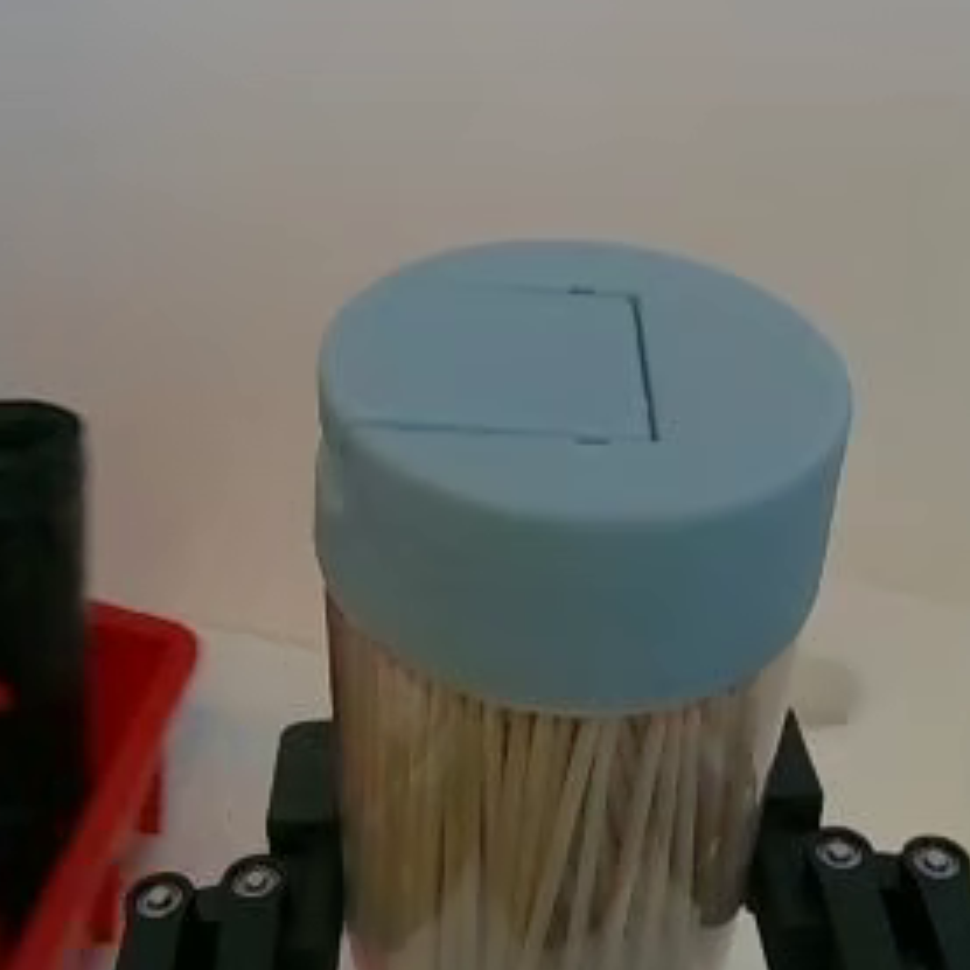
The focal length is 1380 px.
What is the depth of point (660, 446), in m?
0.106
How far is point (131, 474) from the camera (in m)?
0.543
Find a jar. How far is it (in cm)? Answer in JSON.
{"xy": [586, 439], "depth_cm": 10.7}
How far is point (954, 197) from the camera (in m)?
0.462
